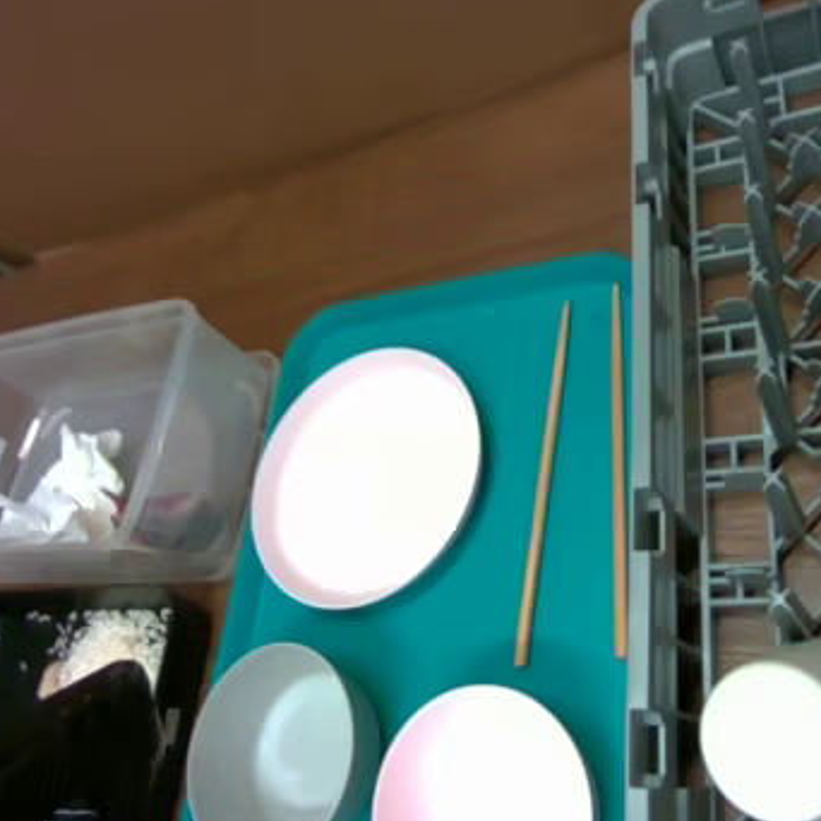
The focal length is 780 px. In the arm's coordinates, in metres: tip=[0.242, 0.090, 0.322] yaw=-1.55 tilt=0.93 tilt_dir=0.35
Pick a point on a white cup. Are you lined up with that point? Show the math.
White cup: at (802, 711)
Going straight down, the gripper lands at: (774, 756)
Gap right in the picture ≈ 0.012 m
Gap up in the picture ≈ 0.015 m
Picture right, in the arm's axes = (cos(yaw), sin(yaw)) = (cos(-1.55), sin(-1.55)) = (0.021, -1.000)
Picture up, in the arm's axes = (-sin(yaw), cos(yaw)) = (1.000, 0.021)
Move = gap right × picture right + gap up × picture up = 0.012 × (0.021, -1.000) + 0.015 × (1.000, 0.021) = (0.015, -0.012) m
Target = tip + move = (0.242, 0.090) + (0.015, -0.012) = (0.257, 0.078) m
Length of the move = √(0.015² + (-0.012)²) = 0.019 m
Lined up (within 0.02 m)? 0.019 < 0.02, so yes
